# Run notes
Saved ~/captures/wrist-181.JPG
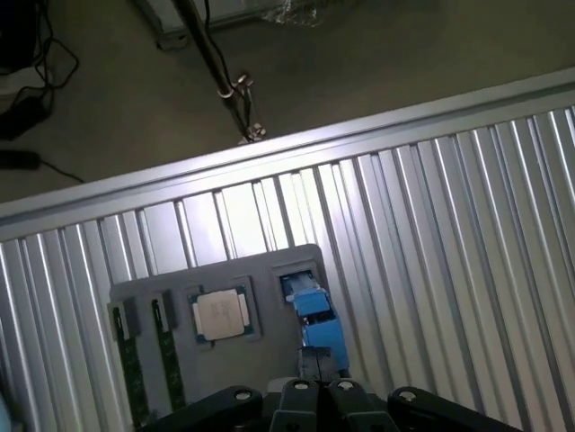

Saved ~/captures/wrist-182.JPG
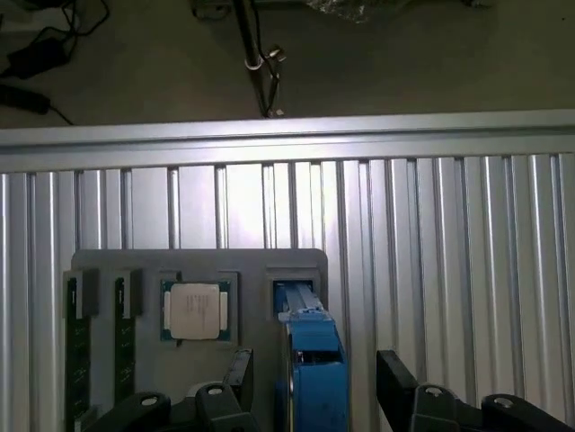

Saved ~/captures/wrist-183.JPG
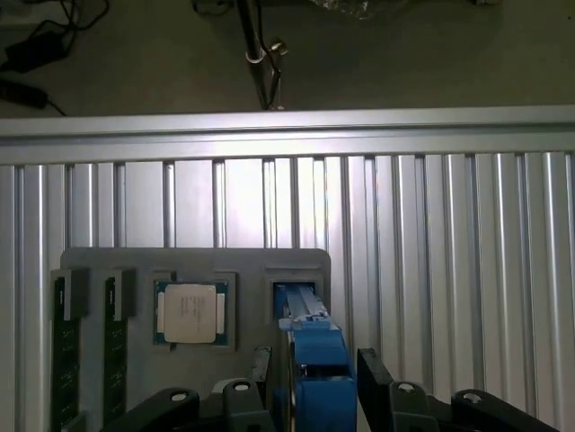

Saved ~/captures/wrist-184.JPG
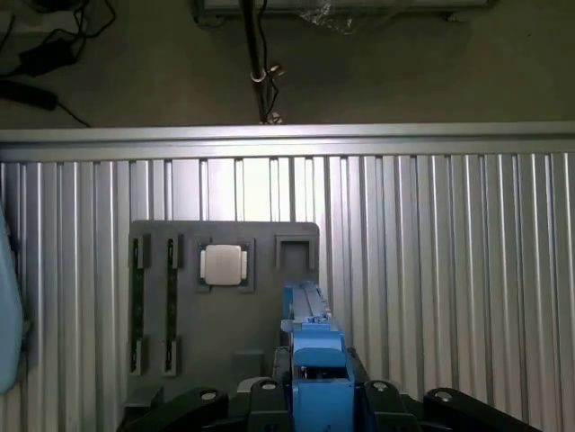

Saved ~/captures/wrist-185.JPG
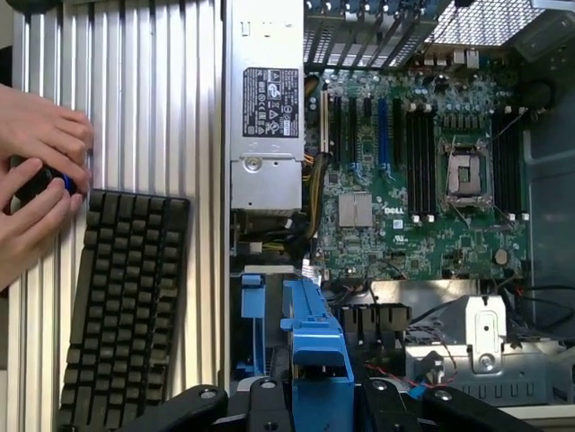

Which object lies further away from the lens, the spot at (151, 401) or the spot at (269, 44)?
The spot at (151, 401)
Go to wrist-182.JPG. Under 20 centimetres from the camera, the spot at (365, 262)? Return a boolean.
False
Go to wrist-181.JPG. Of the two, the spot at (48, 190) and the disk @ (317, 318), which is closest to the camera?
The disk @ (317, 318)
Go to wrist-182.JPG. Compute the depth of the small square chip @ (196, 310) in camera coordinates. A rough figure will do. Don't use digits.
Twenty-six centimetres
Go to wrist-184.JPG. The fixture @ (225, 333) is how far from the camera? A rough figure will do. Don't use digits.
Thirty-eight centimetres
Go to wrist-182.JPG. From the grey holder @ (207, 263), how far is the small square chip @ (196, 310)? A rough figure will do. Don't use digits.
Four centimetres
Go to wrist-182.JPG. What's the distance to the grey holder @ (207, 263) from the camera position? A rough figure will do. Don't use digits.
Twenty-eight centimetres
